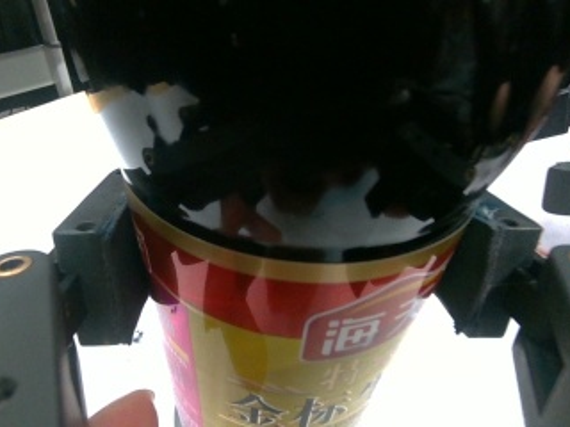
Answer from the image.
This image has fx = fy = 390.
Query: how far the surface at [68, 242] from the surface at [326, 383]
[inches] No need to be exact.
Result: They're about 2 in apart.
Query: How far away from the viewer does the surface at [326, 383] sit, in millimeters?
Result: I'd say 82 mm.
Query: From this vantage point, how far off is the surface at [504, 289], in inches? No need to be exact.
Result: Roughly 3 in from the viewpoint.
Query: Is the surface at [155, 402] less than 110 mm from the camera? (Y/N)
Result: N
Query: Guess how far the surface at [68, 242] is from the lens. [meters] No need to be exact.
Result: About 0.07 m from the camera.
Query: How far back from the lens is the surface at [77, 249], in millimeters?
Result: It's about 72 mm away.
